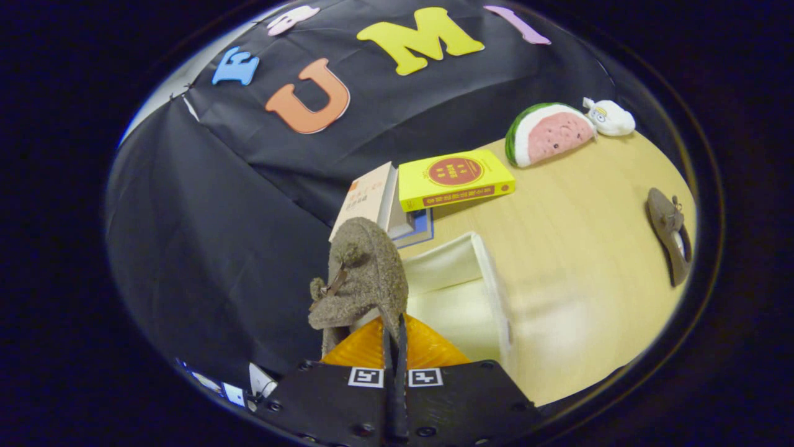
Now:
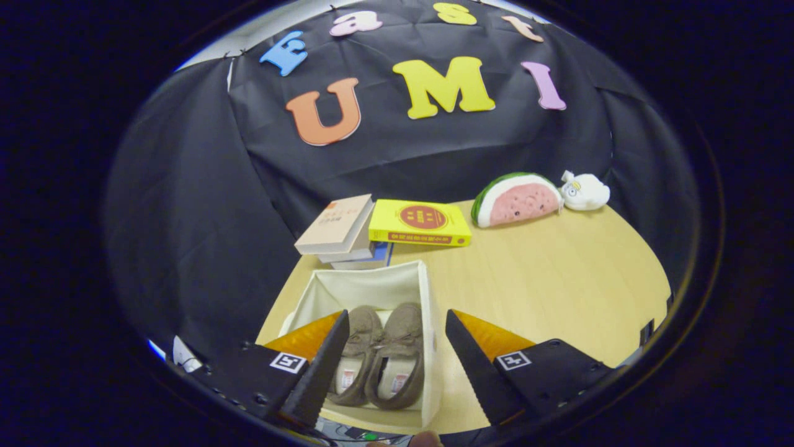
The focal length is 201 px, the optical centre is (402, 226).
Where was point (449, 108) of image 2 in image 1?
[438, 56]
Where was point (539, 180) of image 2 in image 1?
[565, 109]
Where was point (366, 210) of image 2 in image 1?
[391, 179]
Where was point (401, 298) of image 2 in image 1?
[460, 273]
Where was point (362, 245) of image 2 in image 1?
[399, 220]
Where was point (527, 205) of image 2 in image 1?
[564, 135]
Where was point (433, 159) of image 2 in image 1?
[443, 108]
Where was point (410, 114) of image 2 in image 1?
[400, 72]
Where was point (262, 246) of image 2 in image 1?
[301, 246]
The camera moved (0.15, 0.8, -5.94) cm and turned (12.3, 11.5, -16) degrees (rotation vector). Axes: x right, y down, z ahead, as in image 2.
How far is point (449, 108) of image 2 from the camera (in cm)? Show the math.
In image 1: (438, 56)
Lens distortion: too large to triangulate
Depth ≈ 61.7 cm
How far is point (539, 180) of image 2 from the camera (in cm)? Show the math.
In image 1: (565, 109)
Lens distortion: too large to triangulate
Depth ≈ 47.7 cm
